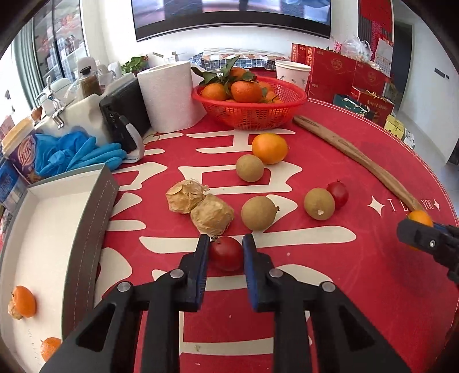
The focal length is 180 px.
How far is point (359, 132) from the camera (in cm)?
23.7
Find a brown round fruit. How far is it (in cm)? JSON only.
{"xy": [259, 213], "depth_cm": 12.1}
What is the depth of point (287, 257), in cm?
11.9
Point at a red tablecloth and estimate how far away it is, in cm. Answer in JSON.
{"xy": [359, 287], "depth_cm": 9.4}
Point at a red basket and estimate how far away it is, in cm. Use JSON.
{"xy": [250, 116], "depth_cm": 19.6}
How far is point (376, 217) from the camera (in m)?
0.130
